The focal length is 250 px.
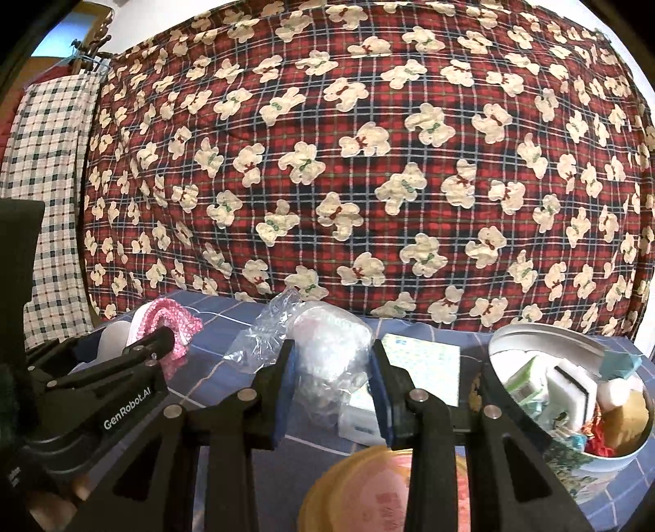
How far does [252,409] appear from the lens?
2.74 inches

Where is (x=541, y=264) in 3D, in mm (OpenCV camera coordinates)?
(391, -31, 344)

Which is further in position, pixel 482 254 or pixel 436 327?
pixel 436 327

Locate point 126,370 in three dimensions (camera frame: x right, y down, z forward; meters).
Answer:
(-0.097, 0.042, 0.085)

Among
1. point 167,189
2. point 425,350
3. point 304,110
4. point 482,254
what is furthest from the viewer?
point 167,189

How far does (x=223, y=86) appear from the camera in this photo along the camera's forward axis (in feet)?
1.16

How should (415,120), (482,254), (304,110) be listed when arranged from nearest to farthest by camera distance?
(415,120)
(304,110)
(482,254)

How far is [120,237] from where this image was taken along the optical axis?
518mm

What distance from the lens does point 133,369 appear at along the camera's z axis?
0.09m

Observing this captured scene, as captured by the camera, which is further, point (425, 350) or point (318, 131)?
point (318, 131)

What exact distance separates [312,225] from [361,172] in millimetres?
114

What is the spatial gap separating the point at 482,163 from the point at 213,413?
43.0cm

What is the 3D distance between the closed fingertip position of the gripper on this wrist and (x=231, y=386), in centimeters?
17.9

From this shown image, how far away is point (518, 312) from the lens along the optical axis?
0.38 metres

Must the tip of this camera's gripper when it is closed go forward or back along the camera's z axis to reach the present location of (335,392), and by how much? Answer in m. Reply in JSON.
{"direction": "back", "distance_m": 0.022}

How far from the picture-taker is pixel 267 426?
0.212 feet

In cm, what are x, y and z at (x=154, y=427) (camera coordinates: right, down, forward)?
(-5.4, 4.4, 5.3)

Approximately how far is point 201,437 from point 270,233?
0.38 metres

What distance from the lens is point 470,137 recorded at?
29.6 centimetres

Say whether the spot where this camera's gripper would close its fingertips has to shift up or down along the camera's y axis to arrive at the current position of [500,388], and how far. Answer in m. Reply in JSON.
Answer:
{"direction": "down", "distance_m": 0.052}

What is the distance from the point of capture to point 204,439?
0.198 feet

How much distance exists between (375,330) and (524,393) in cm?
25.8

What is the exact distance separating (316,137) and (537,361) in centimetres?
41.5

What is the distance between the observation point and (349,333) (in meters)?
0.12

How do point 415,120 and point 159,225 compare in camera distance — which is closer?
point 415,120

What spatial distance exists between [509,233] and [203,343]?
1.667ft

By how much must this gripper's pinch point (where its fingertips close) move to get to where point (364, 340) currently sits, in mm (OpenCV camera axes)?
(14, -10, -16)
